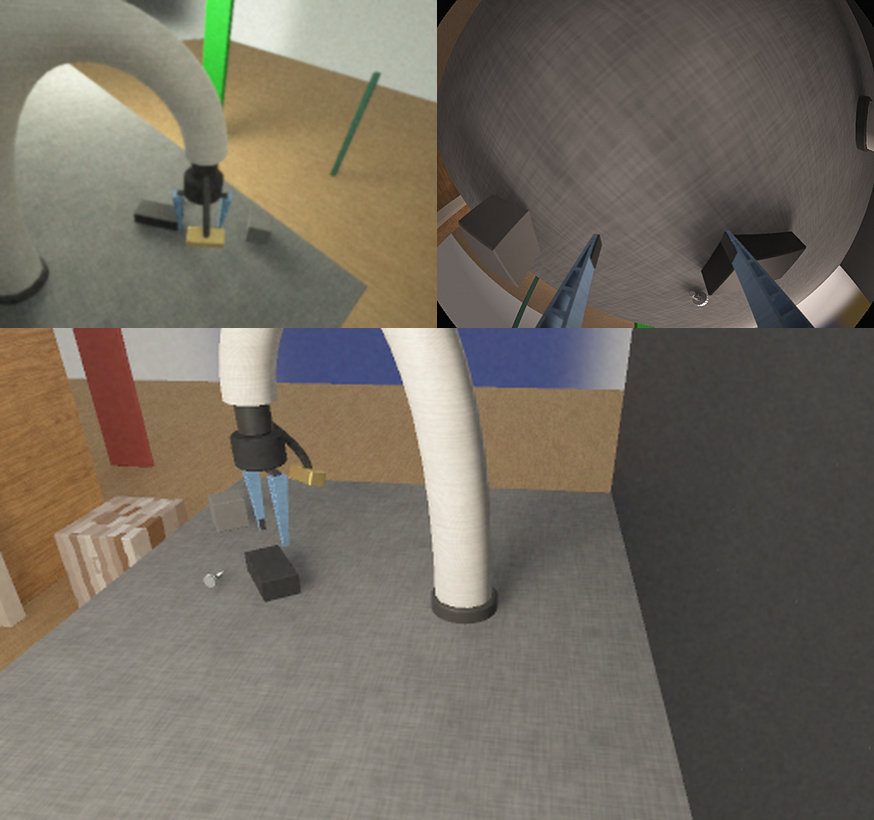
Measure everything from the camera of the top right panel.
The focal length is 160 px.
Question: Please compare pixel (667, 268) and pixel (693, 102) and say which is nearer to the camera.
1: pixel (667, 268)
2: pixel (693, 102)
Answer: 2

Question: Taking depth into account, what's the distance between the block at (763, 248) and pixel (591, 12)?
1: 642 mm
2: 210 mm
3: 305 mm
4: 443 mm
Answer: 2

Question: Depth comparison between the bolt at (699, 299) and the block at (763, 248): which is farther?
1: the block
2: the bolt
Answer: 2

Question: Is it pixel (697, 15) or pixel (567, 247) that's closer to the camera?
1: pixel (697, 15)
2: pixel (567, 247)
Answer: 1

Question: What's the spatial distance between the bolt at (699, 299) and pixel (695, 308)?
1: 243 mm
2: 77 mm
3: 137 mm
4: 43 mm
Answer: 2

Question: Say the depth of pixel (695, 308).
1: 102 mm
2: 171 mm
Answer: 2

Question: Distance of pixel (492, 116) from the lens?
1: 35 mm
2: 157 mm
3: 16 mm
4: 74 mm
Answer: 4

